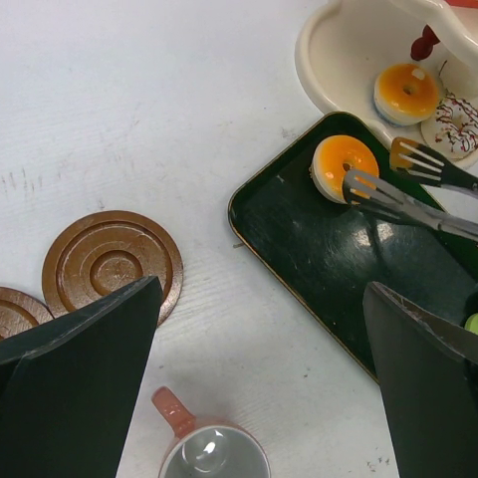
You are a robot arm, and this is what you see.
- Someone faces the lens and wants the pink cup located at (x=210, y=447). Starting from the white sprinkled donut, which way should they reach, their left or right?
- right
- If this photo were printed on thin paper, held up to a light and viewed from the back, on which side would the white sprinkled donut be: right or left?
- left
